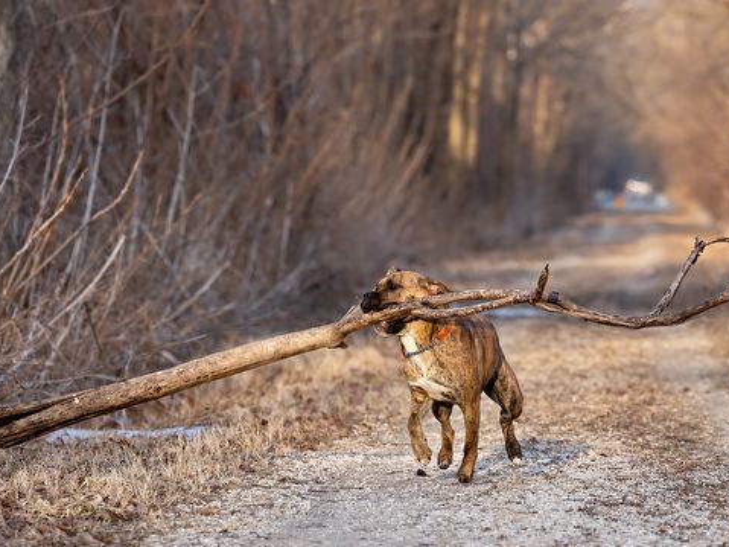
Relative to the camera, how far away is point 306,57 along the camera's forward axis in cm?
3706

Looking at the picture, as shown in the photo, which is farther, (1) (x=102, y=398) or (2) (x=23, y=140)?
(2) (x=23, y=140)

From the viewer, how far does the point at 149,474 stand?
15203mm

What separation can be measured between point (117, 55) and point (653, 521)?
1515cm

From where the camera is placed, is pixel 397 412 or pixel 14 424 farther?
pixel 397 412

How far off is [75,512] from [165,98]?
15.9m

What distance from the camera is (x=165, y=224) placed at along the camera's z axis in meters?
28.2

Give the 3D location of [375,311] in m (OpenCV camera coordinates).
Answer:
(0.06, 0.20, 14.29)

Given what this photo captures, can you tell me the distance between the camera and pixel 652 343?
3112 centimetres

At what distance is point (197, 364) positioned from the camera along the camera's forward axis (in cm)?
1477

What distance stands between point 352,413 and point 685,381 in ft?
16.3

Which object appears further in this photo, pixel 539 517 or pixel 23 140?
pixel 23 140

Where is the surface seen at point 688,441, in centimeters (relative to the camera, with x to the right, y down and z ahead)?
(220, 113, 1863)

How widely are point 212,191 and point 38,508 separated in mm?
15806

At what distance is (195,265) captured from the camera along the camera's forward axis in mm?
28141

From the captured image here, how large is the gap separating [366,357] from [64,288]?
4.85 metres

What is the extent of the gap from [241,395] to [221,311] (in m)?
2.48

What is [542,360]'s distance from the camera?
2786 centimetres

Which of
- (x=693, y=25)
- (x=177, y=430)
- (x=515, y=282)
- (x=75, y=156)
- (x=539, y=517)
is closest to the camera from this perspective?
(x=539, y=517)

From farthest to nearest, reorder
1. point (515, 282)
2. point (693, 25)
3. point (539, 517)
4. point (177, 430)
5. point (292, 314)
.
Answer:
point (693, 25) → point (515, 282) → point (292, 314) → point (177, 430) → point (539, 517)

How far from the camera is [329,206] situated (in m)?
38.7

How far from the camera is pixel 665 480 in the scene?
1573 cm

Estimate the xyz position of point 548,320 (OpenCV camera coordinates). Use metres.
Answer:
(2.41, 0.62, 36.08)
